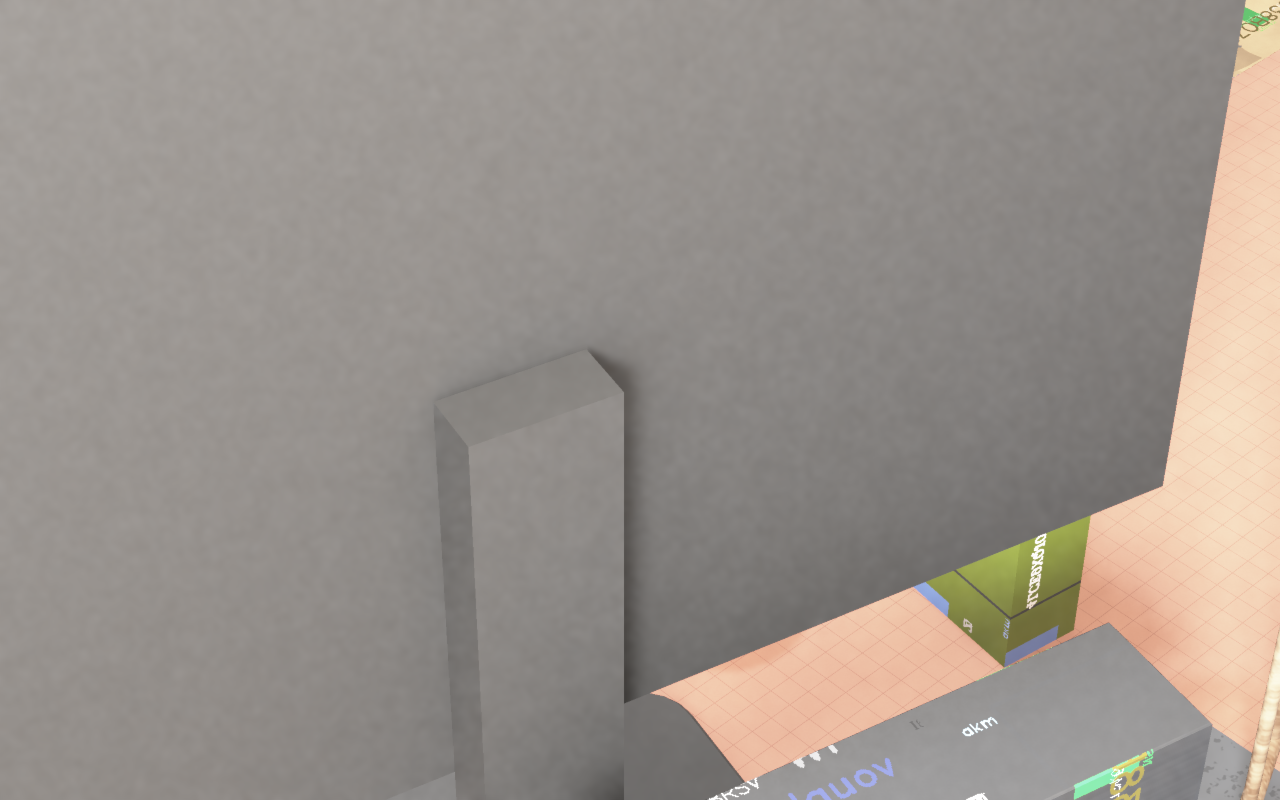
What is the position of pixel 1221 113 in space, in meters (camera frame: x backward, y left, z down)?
(-0.966, -0.209, -0.103)

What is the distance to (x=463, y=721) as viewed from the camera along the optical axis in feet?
3.052

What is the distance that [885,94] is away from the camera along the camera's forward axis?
2.870 ft

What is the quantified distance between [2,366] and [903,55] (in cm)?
30.4

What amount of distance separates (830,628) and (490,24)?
462mm

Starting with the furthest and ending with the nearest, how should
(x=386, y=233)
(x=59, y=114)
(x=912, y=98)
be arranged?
(x=912, y=98), (x=386, y=233), (x=59, y=114)

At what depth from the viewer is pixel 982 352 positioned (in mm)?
976

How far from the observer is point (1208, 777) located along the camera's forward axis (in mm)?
1104

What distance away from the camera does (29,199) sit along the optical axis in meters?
0.732

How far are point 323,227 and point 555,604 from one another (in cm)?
17.2

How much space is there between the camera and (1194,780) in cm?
92.6

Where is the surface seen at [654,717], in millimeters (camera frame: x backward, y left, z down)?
(-1115, -6, 131)

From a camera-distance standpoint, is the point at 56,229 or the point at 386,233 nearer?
the point at 56,229

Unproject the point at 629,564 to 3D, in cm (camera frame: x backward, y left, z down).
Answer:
(-94.5, 0.4, 5.8)

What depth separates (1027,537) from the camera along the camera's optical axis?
1.055m

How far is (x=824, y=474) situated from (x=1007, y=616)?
0.196 m

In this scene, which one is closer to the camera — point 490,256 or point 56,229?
point 56,229

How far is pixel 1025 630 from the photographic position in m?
1.145

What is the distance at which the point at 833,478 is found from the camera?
0.974 metres

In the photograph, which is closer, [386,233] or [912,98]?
[386,233]

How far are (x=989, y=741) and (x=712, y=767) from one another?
0.213m

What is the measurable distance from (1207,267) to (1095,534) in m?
0.218

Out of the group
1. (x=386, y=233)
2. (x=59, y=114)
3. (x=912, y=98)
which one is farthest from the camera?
(x=912, y=98)
